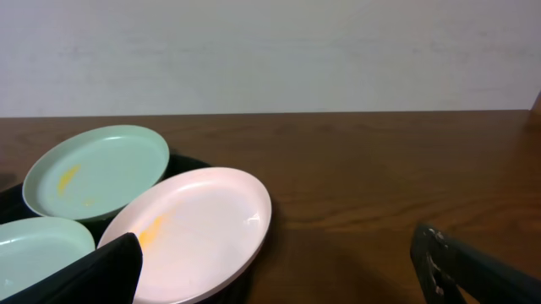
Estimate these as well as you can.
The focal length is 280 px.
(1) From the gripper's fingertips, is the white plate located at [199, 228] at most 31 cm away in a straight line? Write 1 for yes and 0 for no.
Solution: 1
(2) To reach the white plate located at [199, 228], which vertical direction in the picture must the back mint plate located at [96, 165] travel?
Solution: down
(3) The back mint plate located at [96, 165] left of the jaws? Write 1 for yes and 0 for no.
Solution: 1
